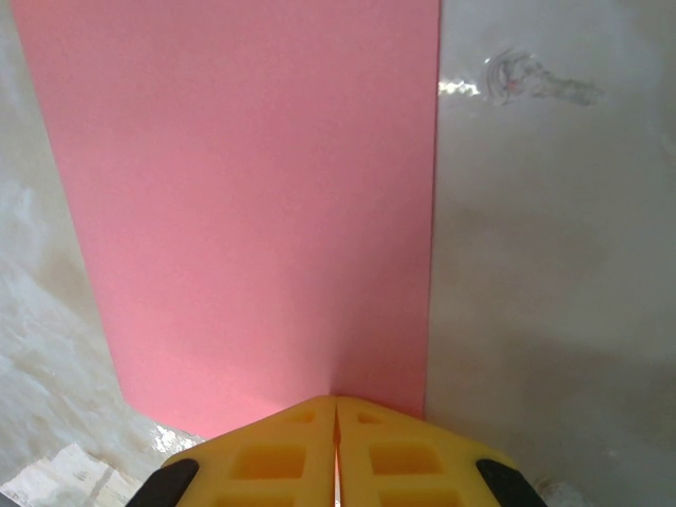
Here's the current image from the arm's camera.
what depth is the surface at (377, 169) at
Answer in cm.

6.7 cm

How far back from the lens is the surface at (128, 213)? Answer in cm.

9.9 cm

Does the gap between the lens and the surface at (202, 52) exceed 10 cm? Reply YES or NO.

NO

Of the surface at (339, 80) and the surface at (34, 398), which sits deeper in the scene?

the surface at (34, 398)

